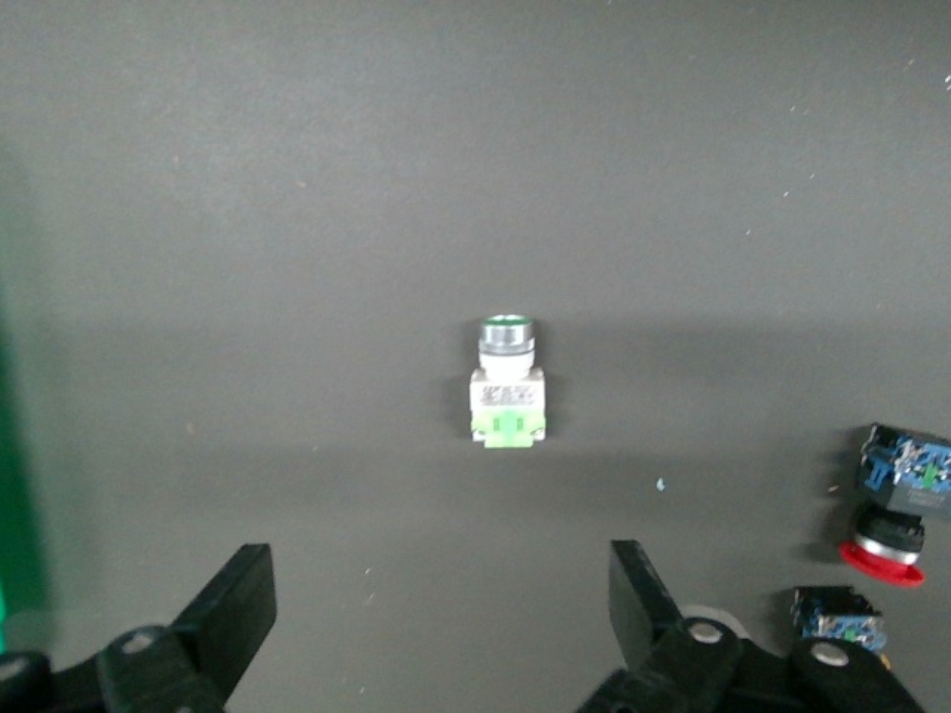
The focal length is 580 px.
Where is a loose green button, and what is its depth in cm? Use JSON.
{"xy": [508, 385], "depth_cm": 28.5}
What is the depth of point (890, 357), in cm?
29.9
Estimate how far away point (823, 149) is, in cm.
27.7
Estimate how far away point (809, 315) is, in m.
0.296
